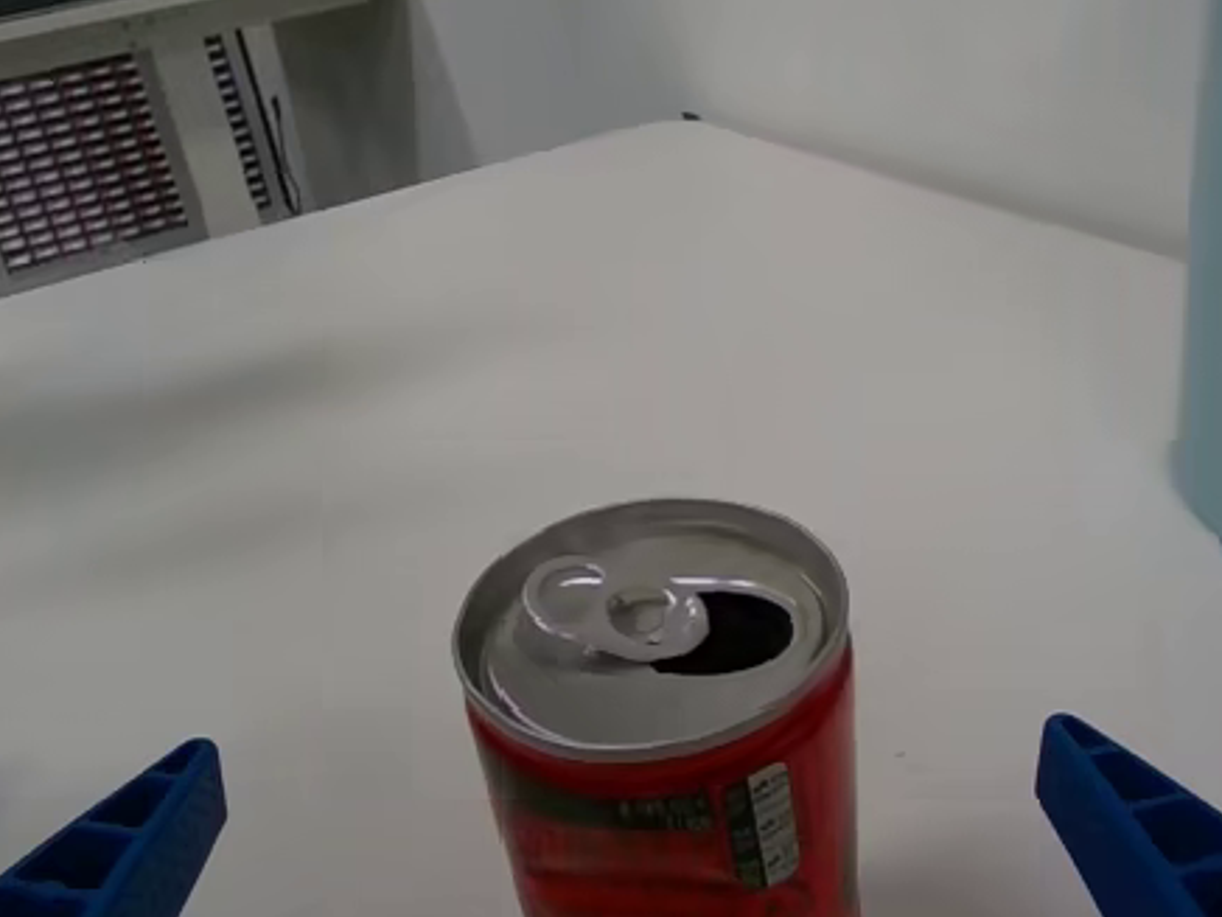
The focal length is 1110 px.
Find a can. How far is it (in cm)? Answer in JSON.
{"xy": [676, 862], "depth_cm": 13.4}
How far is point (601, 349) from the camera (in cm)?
48.3
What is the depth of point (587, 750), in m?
0.127
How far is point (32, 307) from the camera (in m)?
0.665
